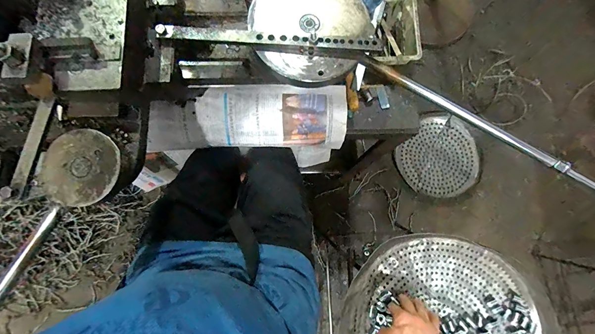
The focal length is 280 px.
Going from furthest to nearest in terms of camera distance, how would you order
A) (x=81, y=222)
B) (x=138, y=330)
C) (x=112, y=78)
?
(x=81, y=222) → (x=112, y=78) → (x=138, y=330)

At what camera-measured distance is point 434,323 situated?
0.47 meters

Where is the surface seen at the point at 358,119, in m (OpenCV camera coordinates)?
(0.125, -0.096, 0.575)

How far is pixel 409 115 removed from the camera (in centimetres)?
130.7

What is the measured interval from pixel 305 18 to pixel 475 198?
1.24 m

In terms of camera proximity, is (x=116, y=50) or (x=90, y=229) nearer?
(x=116, y=50)

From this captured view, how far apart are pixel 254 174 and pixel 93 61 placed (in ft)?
1.04

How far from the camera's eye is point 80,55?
1.143 ft

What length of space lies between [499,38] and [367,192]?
3.503ft

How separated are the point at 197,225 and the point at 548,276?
143.5 centimetres

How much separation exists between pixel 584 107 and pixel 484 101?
1.495ft

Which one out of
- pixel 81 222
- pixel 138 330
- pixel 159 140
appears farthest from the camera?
pixel 81 222

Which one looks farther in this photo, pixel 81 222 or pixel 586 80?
pixel 586 80

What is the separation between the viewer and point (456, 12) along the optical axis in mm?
1413

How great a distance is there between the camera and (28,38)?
316 millimetres

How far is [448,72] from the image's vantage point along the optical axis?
1.40 meters

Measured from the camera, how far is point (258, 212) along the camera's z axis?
554 millimetres

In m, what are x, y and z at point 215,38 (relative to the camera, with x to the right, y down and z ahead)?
(-0.122, -0.190, 0.417)

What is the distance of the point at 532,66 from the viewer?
1.41 meters

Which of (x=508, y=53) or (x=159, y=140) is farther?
(x=508, y=53)

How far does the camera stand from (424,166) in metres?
1.29

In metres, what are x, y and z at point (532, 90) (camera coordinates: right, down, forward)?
(1.157, -0.379, 1.389)

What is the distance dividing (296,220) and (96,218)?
103.7 cm
